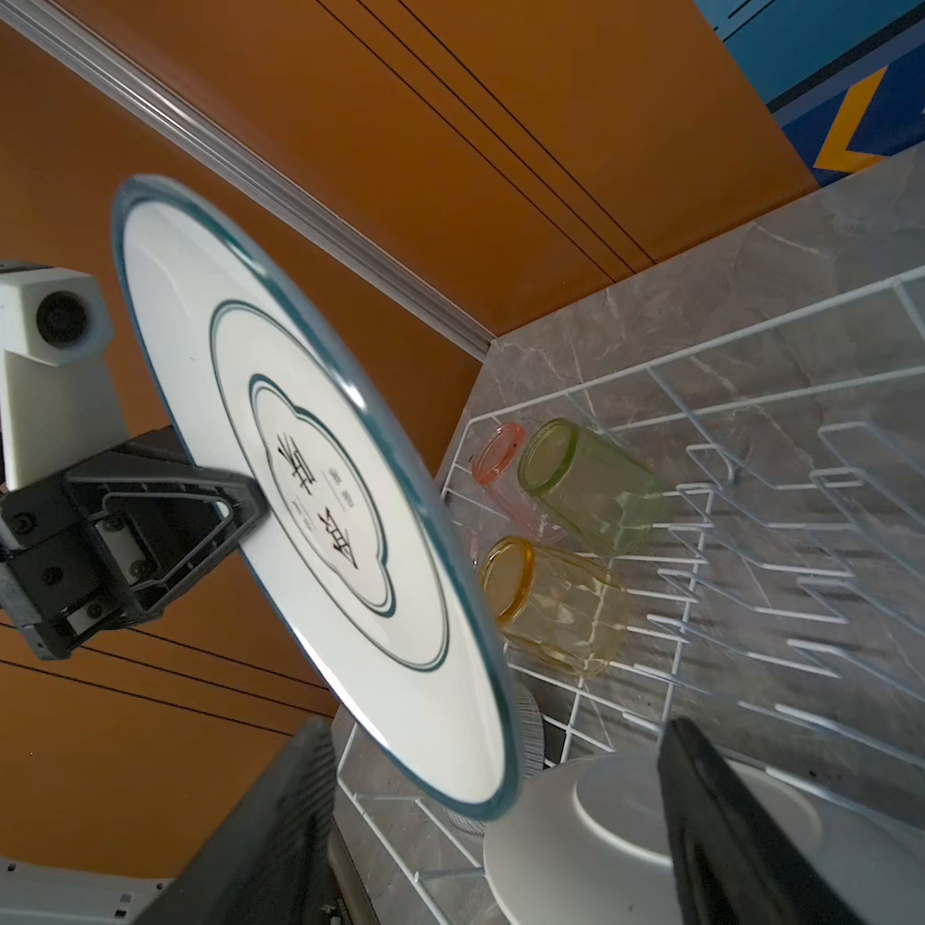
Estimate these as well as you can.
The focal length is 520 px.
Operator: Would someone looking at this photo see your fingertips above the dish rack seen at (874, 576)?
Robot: No.
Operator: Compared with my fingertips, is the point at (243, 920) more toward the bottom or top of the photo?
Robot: The point at (243, 920) is nearer the bottom of the photo than the fingertips.
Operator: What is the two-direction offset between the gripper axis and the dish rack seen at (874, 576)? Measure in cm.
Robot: You'd move 21.0 cm right and 10.4 cm down.
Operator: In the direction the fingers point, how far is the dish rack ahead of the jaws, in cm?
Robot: I'd say 16.5 cm.
